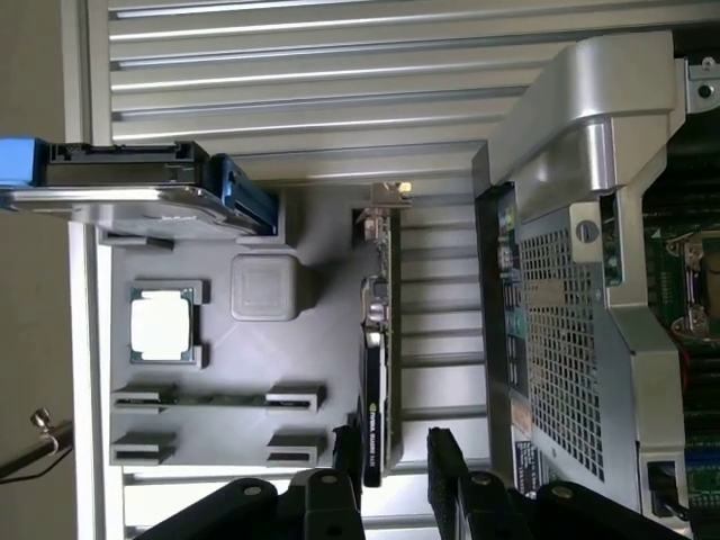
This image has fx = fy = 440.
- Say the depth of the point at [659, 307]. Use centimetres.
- Roughly 30 centimetres.
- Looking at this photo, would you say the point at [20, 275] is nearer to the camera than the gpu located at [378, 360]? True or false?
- False.
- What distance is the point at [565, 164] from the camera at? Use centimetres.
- Roughly 19 centimetres.
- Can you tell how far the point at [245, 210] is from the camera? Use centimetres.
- Roughly 24 centimetres.
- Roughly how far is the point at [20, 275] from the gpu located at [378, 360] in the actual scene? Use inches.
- Roughly 56 inches.
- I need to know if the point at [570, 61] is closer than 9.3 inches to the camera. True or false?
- True.
